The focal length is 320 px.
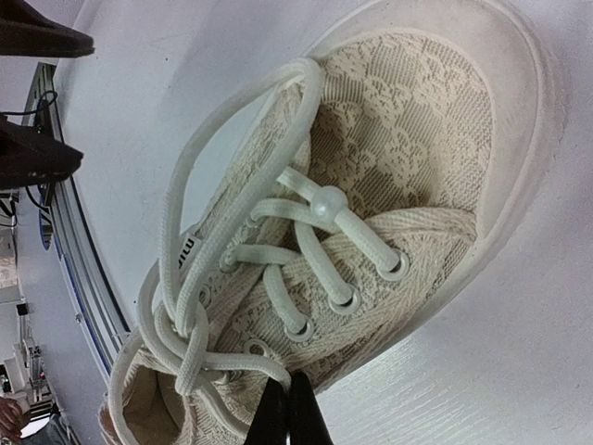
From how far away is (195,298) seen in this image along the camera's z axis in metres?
0.081

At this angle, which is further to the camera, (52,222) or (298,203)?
(52,222)

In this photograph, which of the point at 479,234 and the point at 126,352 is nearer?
the point at 479,234

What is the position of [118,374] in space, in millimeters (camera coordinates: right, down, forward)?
(-67, 59, 103)

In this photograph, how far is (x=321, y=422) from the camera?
0.217ft

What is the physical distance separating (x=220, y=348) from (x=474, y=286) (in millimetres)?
95

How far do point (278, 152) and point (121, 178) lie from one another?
0.735 ft

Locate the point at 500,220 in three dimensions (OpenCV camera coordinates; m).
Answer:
(0.052, -0.001, 0.068)

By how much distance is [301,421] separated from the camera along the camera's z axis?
0.066m

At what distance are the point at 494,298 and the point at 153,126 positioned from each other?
0.790 ft

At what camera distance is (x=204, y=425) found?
9.7cm

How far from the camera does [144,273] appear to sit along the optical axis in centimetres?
23.5

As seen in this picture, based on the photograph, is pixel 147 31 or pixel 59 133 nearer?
pixel 147 31

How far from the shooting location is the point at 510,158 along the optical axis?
0.202 feet

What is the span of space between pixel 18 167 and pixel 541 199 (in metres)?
0.191

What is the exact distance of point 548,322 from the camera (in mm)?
90

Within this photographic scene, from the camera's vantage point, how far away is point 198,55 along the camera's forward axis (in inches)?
7.53

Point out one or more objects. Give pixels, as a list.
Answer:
- lace strand (236, 364)
